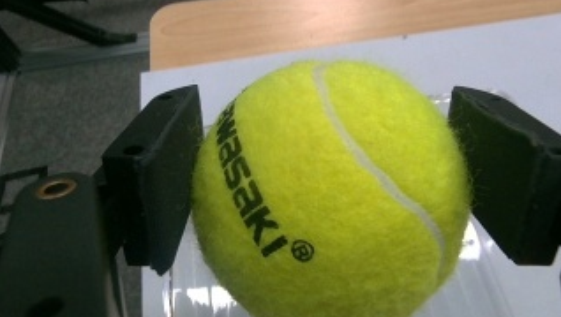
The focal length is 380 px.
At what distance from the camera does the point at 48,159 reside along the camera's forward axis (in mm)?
1019

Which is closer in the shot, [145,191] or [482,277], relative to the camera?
[145,191]

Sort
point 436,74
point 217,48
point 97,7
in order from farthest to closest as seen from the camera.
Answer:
point 97,7 > point 217,48 > point 436,74

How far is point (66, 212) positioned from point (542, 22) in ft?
1.174

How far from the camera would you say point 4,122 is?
1.065 meters

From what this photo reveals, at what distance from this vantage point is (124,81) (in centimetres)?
114.4

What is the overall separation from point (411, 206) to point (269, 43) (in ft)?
0.898

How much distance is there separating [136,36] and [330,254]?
1286mm

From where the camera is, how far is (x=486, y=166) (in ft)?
0.290

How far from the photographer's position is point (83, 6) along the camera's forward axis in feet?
4.298

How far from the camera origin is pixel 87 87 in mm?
1136

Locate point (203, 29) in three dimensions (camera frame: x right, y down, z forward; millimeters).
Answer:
(-67, -114, 335)

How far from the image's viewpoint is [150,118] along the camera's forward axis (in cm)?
9.1

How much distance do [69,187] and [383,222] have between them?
0.061 meters

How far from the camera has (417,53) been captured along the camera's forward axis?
0.928 ft

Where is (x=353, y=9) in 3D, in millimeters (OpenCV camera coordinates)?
(67, -136, 341)

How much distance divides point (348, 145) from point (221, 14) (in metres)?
0.302

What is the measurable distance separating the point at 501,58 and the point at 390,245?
0.865 feet

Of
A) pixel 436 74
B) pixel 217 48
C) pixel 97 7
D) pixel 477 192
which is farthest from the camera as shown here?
pixel 97 7

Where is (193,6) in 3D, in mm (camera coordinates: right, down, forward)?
(-80, -140, 350)

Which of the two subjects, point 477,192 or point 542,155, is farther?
point 477,192

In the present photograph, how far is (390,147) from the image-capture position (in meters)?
0.078

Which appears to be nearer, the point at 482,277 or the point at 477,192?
the point at 477,192
